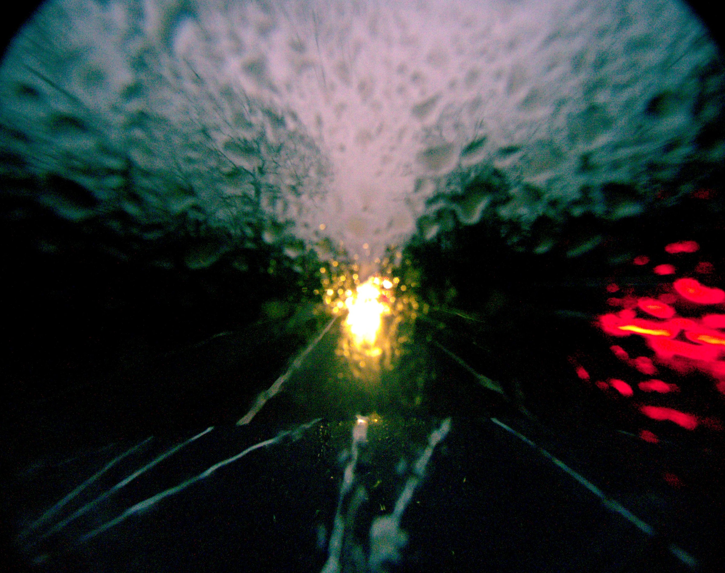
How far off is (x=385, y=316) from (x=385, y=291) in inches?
1463

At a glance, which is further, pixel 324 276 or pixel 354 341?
pixel 324 276

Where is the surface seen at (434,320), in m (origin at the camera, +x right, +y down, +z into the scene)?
(3.45, 1.52, 12.44)

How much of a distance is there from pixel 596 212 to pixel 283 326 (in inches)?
792

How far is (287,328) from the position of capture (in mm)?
11476

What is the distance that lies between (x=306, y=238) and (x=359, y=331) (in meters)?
39.2

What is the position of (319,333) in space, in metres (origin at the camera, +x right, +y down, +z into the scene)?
(-1.66, 1.64, 9.60)

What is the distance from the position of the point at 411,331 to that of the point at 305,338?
12.7 feet

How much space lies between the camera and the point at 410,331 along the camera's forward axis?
374 inches

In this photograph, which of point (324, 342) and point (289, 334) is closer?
point (324, 342)

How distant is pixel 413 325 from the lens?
431 inches

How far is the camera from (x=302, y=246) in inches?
1840

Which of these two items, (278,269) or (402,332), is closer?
(402,332)

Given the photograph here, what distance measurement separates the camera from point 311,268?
157 feet

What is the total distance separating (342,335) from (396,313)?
7.17m

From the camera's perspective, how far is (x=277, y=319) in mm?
14947

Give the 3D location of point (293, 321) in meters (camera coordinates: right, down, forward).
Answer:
(-3.79, 1.74, 13.68)

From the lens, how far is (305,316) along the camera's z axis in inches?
625

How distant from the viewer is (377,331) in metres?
9.61

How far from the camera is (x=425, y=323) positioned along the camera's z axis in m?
11.3

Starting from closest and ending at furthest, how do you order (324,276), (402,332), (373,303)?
(402,332) < (373,303) < (324,276)

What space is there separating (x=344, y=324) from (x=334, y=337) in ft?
9.52

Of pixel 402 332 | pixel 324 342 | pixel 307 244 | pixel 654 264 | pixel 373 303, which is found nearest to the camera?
pixel 324 342
